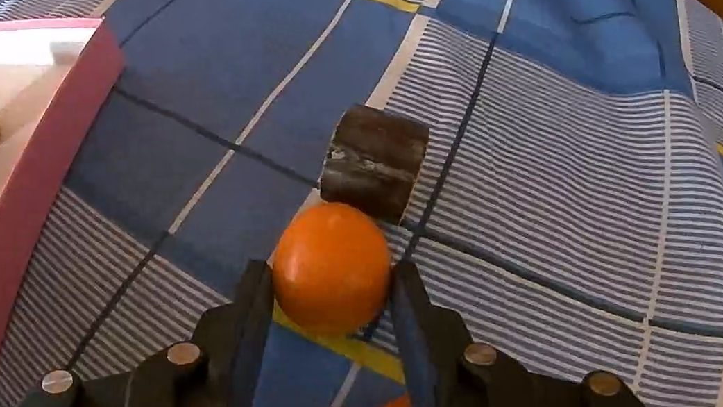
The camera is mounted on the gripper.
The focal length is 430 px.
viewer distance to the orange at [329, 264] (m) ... 0.11
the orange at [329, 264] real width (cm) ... 3
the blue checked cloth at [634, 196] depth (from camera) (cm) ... 14
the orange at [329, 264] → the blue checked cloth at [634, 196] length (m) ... 0.13
